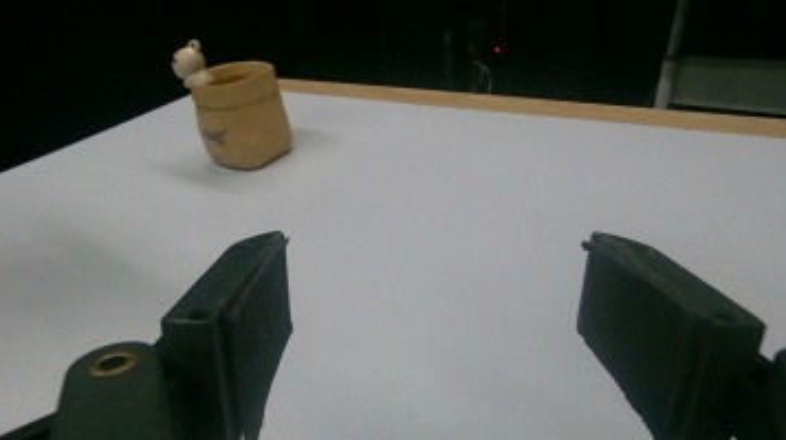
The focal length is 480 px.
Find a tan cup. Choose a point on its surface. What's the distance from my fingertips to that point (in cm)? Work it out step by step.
Where the fingertips would meet: pixel (430, 274), depth ≈ 11.2 cm
Tan cup: pixel (241, 106), depth ≈ 39.5 cm
Ahead = object depth − fingertip depth = 39.5 − 11.2 = 28.3 cm
Right of the fingertips ≈ -13.4 cm
Down from the fingertips ≈ -12.2 cm
Distance = √(ahead² + right² + down²) = √(28.3² + (-13.4)² + (-12.2)²) = 33.6 cm
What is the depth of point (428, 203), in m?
0.337
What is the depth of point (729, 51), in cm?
136.3
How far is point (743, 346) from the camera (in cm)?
6.7
